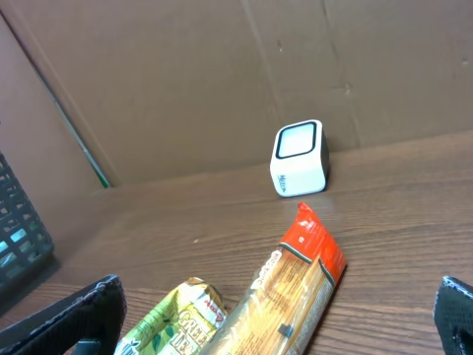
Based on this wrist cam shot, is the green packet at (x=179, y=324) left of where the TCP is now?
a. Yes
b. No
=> a.
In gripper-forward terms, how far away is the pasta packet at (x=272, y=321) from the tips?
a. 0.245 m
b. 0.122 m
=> b.
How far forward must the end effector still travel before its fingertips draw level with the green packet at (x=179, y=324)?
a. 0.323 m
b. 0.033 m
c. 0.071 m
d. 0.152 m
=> d.
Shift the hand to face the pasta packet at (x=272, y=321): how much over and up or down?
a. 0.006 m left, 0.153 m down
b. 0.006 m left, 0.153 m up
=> a.
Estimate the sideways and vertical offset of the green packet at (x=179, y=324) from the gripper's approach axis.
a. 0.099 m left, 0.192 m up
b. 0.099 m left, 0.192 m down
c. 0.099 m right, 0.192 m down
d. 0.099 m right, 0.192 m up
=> b.
